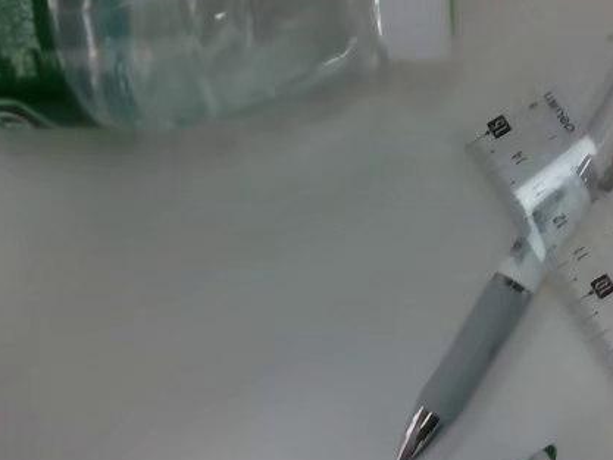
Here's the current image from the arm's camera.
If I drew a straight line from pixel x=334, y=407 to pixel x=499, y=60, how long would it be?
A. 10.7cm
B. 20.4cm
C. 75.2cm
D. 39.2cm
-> A.
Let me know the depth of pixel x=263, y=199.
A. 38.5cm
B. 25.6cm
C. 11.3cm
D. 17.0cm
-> B.
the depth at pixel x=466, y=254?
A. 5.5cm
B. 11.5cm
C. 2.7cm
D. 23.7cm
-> D.
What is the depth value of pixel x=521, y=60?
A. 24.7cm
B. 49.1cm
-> A.
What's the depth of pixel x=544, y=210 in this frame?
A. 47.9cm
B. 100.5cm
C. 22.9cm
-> C.
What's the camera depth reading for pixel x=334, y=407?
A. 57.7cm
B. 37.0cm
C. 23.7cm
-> C.
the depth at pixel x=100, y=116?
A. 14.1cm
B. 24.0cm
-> B.
